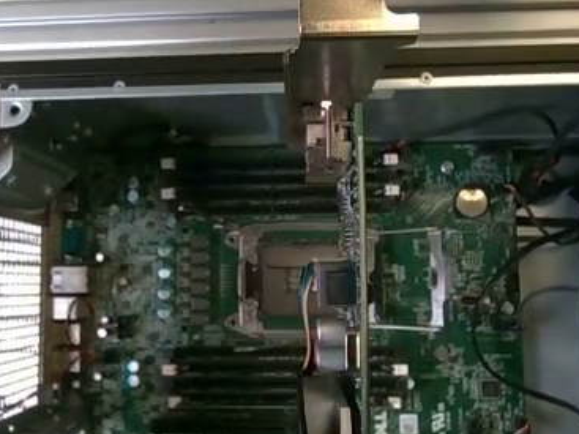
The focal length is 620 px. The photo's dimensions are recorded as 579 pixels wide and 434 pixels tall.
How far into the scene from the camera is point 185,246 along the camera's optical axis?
42.2cm

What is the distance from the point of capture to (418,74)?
0.907ft

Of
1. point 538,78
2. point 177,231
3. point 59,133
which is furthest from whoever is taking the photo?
point 177,231

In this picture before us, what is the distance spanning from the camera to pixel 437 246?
1.207ft

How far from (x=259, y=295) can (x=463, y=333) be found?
136mm

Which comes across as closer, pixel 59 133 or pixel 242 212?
pixel 59 133

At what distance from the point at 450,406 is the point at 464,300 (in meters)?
0.071

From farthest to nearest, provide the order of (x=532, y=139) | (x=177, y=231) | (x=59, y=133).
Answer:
(x=177, y=231) > (x=532, y=139) > (x=59, y=133)

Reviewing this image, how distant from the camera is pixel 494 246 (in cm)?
41.7

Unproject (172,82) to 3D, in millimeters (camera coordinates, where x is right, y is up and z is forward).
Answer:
(-53, 60, 279)

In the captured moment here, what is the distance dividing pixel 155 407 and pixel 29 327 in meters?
0.101

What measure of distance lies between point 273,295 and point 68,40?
0.247 m

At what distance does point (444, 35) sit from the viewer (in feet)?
1.493

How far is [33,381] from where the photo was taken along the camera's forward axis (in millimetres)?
375

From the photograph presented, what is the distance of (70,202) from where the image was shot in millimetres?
405

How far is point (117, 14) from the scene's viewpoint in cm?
46.4

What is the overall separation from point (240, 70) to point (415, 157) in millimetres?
183

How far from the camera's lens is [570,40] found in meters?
0.452

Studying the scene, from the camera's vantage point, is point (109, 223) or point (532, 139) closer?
point (532, 139)

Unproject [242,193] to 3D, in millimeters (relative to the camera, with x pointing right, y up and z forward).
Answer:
(-32, 16, 423)

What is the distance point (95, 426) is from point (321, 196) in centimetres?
21.8

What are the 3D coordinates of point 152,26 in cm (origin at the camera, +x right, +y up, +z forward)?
(-10.3, 14.3, 46.2)

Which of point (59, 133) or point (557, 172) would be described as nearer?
point (59, 133)
